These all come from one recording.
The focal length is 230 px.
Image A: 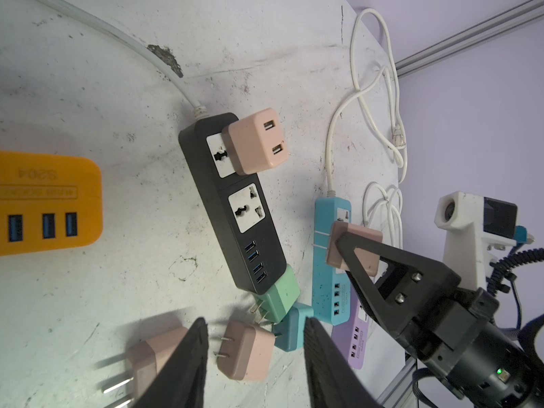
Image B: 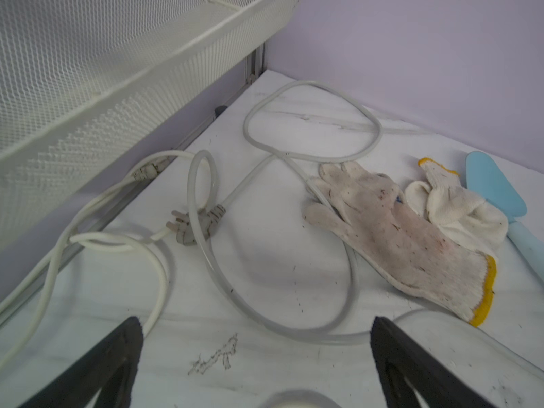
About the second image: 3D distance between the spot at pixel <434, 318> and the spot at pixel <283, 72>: 18 in
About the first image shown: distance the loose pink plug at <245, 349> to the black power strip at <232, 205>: 5 in
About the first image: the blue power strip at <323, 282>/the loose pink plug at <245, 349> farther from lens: the blue power strip
